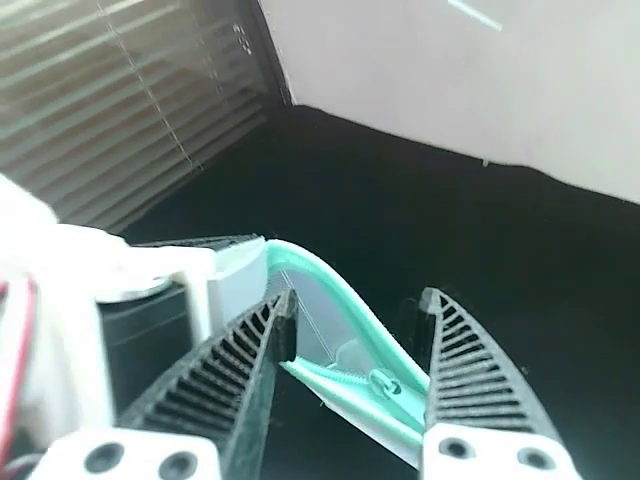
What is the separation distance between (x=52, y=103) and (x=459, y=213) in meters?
0.450

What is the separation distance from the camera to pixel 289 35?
22.32 inches

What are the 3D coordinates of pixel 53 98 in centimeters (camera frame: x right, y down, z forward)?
(-28.0, -14.4, 48.3)

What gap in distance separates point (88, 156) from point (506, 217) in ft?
1.548

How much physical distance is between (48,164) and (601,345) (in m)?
0.571

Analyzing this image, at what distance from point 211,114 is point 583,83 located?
45.0 cm

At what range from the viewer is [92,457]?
73mm

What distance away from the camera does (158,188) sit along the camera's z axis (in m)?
0.616

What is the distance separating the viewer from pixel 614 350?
359mm

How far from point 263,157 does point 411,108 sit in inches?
10.39

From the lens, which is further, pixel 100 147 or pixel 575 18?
pixel 100 147

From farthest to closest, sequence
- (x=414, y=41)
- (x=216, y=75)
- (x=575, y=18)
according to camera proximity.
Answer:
(x=216, y=75) > (x=414, y=41) > (x=575, y=18)

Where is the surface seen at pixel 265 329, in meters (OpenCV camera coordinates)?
(-0.014, 0.025, 0.118)

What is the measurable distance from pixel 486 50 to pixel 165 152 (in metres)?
0.409

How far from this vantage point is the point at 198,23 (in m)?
0.557

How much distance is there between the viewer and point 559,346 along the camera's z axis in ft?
1.228

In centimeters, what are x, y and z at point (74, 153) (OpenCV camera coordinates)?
(-27.8, -9.2, 52.1)

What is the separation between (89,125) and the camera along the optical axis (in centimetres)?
52.0

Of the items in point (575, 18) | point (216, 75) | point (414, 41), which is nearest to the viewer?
point (575, 18)

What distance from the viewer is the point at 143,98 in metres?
0.551

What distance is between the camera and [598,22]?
30.7cm

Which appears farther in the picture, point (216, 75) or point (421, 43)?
point (216, 75)

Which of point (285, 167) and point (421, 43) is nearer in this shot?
point (421, 43)
